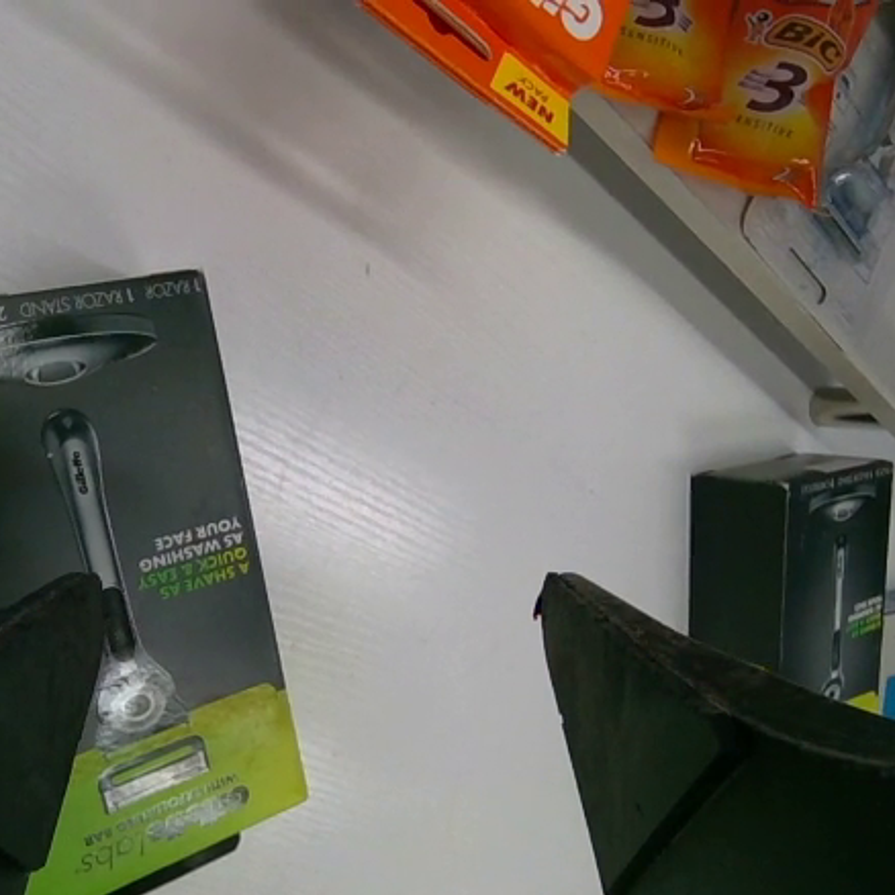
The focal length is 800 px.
<question>How far does the box at (50, 428) lie from the point of view of this shot? (in centimeters) A rough figure will do.</question>
<answer>~22 cm</answer>
<question>Give the lateral move that would center the gripper on the box at (50, 428). (in centimeters) A rough figure will do.</question>
<answer>left 8 cm</answer>
